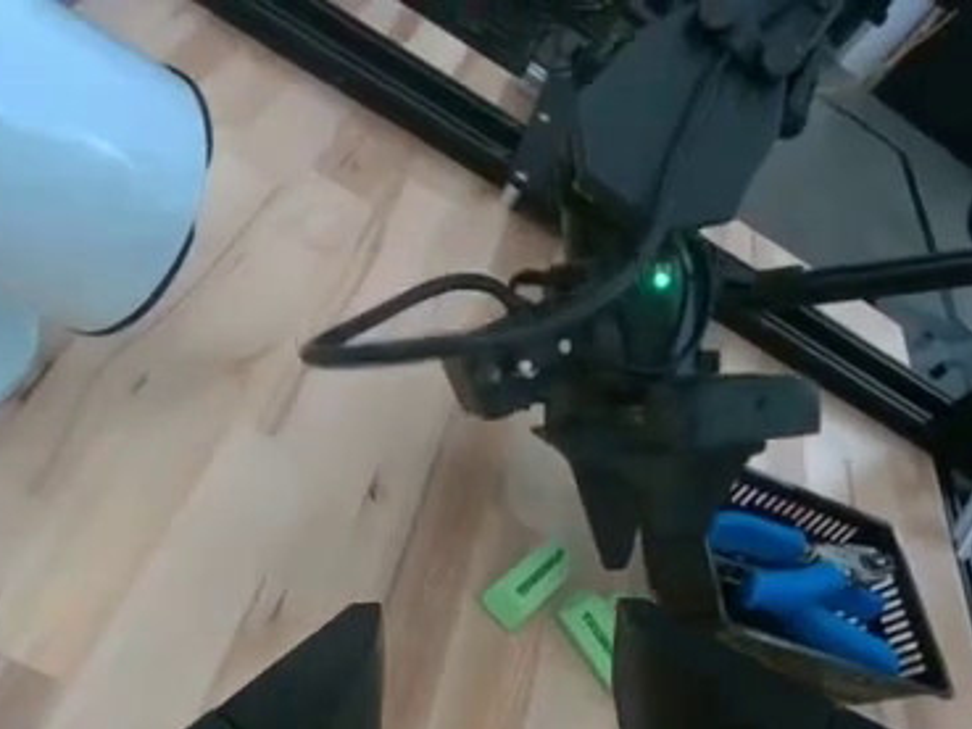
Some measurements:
(1) how far do the fingers have to go forward to get to the blue-handled tools located at <799, 569>
In inches, please.
Solution: 11.8in
(2) Camera view: the blue-handled tools located at <799, 569> left or right of the gripper?
Solution: Right
